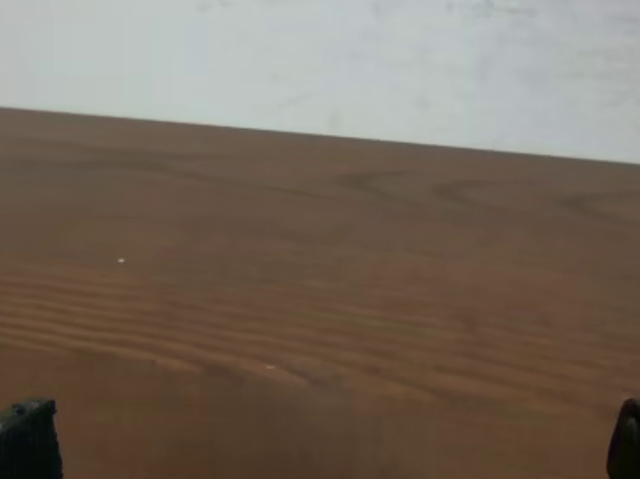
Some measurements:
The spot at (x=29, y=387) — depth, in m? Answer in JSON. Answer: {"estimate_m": 0.316}
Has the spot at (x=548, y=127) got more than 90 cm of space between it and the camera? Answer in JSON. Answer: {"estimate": false}
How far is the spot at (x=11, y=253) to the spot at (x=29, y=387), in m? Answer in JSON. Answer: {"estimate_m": 0.141}
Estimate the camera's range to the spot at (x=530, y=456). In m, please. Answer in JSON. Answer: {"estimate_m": 0.293}
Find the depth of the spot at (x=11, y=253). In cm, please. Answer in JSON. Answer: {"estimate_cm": 42.0}
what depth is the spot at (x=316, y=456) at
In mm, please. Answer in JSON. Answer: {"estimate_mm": 288}
